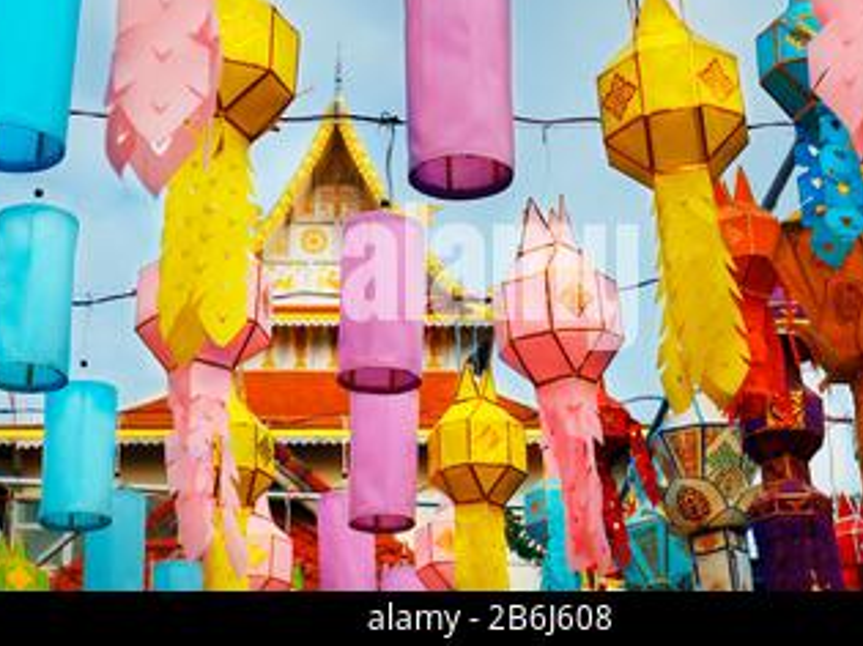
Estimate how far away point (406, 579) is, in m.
9.312
